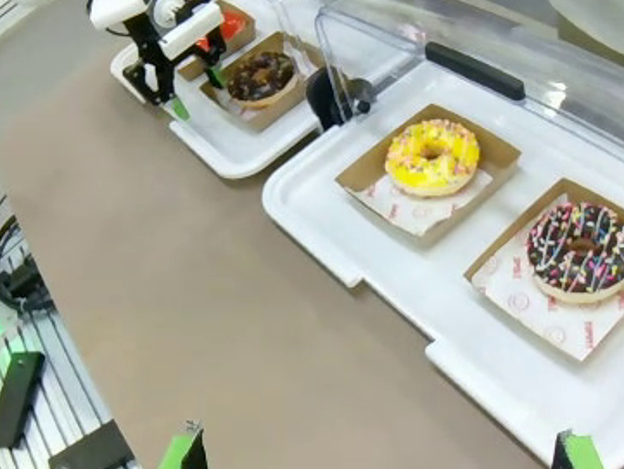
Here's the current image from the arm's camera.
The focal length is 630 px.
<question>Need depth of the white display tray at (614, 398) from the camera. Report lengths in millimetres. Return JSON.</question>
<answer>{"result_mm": 447}</answer>
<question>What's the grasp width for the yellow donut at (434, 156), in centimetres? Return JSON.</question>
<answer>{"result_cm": 9.0}</answer>
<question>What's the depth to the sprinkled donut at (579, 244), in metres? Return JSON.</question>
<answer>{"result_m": 0.499}</answer>
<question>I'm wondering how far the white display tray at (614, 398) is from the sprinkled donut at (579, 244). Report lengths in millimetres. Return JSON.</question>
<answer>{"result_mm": 131}</answer>
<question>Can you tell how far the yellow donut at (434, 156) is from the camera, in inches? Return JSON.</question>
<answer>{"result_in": 24.6}</answer>
